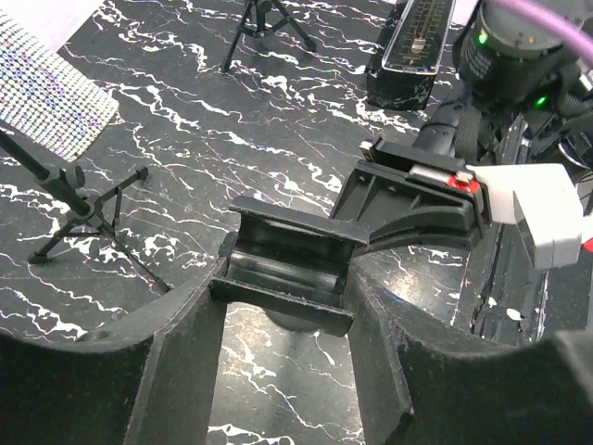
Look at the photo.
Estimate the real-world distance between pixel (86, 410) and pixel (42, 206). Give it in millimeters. ~510 mm
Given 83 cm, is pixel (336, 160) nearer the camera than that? yes
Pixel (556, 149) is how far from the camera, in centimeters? ~47.7 cm
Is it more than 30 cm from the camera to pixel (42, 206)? yes
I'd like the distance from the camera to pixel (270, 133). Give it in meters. ~0.538 m
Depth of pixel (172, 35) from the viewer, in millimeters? ~609 mm
